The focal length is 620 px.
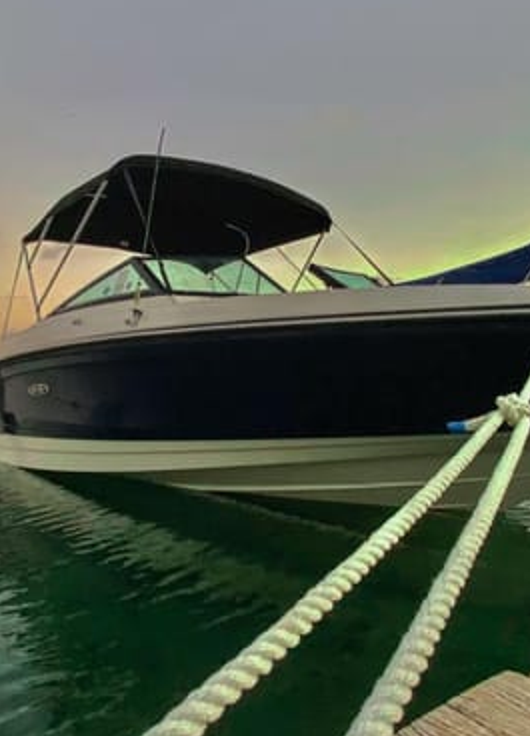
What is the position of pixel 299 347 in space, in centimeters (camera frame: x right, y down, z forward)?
(24, -16, 449)

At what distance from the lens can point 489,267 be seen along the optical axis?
22.2 ft

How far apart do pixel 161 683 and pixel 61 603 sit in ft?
4.47

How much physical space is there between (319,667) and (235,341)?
2.28 m

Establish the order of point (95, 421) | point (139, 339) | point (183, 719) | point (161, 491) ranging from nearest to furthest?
point (183, 719) < point (139, 339) < point (95, 421) < point (161, 491)

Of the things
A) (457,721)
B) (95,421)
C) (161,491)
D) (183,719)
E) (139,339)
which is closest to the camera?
(183,719)

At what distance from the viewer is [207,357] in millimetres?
4880

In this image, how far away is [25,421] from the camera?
298 inches

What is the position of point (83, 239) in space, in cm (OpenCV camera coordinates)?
(-241, -172, 801)

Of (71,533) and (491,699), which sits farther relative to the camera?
(71,533)

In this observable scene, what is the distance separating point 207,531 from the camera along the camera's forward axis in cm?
585

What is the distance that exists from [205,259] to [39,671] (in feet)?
14.9

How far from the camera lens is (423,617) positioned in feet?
3.88

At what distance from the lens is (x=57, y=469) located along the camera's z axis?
24.2 ft

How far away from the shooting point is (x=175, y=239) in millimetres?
7979

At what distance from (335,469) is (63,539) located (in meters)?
2.59

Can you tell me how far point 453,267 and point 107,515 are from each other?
494 centimetres

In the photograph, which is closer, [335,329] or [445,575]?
[445,575]

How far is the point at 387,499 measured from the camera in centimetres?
525

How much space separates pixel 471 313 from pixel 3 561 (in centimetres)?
408

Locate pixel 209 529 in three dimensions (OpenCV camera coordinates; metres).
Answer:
(-0.53, 1.49, 5.90)

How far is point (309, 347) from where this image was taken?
14.6ft
